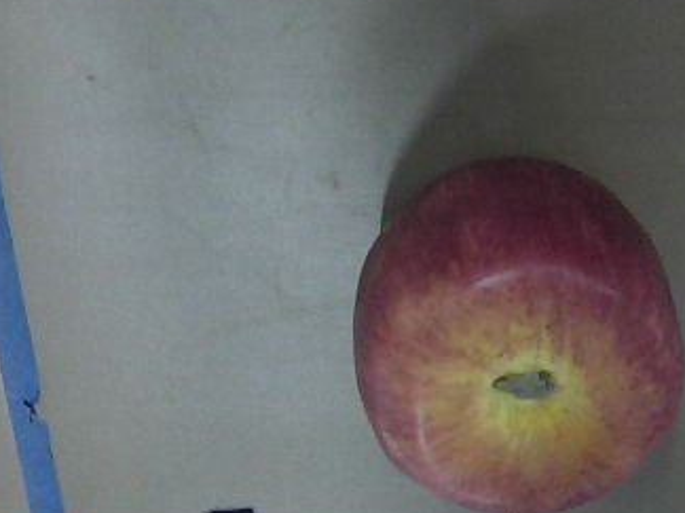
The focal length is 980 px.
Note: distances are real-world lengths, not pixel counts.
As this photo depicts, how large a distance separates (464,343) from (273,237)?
0.080 metres

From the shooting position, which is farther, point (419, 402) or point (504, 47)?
point (504, 47)

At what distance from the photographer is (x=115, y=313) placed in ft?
0.908

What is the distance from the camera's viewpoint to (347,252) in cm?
26.1

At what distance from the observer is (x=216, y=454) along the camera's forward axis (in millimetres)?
297

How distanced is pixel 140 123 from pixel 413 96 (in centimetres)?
6.8

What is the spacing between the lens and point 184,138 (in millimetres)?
250

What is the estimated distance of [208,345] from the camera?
27.9 centimetres

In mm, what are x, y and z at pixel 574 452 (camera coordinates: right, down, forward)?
(49, 42, 206)

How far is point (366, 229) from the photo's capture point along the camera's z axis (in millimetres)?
258

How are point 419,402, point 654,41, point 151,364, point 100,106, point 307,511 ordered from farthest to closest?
point 307,511 → point 151,364 → point 100,106 → point 654,41 → point 419,402

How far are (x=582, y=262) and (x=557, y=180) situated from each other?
0.109 feet

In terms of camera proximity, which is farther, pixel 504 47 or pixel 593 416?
pixel 504 47

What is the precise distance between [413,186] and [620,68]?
2.37 inches

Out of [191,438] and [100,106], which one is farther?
[191,438]

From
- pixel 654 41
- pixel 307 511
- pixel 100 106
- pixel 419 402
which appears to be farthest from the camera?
pixel 307 511

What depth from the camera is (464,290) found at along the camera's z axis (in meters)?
0.197

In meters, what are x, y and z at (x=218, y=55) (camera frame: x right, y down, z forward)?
(-0.030, -0.048, 0.239)

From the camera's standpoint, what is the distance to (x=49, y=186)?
0.260 metres

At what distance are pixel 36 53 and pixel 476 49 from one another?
0.105 m

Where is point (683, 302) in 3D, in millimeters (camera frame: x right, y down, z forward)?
(92, 13, 259)

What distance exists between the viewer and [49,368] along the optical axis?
288 mm

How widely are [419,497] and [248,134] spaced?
0.124 m
